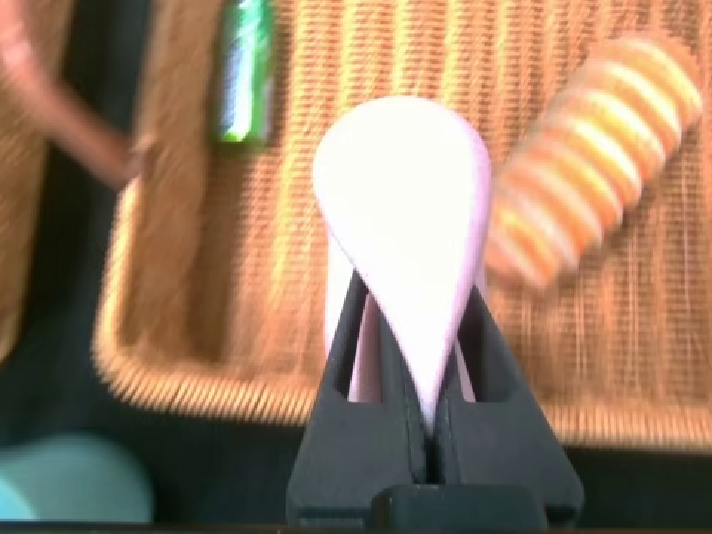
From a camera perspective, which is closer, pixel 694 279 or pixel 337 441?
pixel 337 441

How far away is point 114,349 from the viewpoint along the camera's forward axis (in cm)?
19.2

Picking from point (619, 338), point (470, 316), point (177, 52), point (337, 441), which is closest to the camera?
point (337, 441)

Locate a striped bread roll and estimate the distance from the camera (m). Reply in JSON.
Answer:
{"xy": [595, 163], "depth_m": 0.224}

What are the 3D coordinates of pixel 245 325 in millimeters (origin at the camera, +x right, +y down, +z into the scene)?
(-58, 31, 256)

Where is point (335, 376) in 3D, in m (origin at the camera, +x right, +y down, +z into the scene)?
(-0.004, 0.020, 0.088)

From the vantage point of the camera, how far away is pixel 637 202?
10.33 inches

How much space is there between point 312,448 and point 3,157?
257 mm

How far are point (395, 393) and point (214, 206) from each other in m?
0.208

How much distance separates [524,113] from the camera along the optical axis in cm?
27.2

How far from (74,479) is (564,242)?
23.5 cm

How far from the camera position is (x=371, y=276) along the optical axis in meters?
0.093

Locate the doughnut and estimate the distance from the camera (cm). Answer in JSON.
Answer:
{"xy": [402, 208], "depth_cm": 9.5}

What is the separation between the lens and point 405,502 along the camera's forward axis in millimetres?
62

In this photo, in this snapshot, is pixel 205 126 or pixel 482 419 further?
pixel 205 126

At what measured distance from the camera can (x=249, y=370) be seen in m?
0.250

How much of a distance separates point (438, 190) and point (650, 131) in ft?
0.617

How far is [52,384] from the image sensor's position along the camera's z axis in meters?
0.261

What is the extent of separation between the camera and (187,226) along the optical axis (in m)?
0.244
